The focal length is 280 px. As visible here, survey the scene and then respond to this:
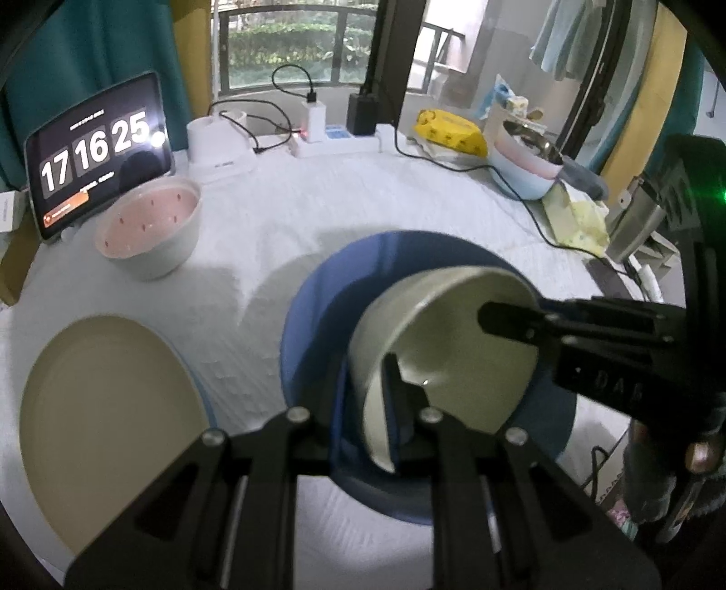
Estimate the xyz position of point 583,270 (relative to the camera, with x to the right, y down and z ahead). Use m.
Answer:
(0.327, -0.033, 0.312)

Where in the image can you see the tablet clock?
[97,150]

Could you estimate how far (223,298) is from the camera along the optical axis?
21.8cm

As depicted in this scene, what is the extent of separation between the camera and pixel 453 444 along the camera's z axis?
6.4 cm

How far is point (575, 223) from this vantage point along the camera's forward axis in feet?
0.995

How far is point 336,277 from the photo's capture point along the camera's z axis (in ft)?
0.513

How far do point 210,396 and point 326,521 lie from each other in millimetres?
116

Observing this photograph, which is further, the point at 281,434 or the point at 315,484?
the point at 315,484

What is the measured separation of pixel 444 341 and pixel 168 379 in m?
0.187

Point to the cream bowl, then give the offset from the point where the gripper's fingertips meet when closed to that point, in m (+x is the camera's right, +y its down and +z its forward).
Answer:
[453,358], offset (0.059, 0.007, 0.036)

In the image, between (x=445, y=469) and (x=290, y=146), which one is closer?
(x=445, y=469)

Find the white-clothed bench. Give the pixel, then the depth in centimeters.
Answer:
(282, 218), 28.8 centimeters

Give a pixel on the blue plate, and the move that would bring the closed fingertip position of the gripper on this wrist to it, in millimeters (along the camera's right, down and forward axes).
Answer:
(317, 317), offset (-23, -21, 18)

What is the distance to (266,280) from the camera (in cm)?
23.6

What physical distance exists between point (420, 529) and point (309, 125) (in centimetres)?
45.9

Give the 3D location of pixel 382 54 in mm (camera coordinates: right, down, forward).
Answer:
(44, -475, 401)

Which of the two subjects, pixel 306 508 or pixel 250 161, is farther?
pixel 250 161

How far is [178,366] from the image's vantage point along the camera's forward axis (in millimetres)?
143

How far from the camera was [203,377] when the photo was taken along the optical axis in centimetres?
17.5

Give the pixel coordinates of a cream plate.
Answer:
(113, 408)

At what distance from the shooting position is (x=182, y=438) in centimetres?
14.1

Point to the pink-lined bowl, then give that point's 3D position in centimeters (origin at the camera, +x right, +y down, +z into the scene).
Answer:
[150,226], at (-23.3, -7.4, 23.8)

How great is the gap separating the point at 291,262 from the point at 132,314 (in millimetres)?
163
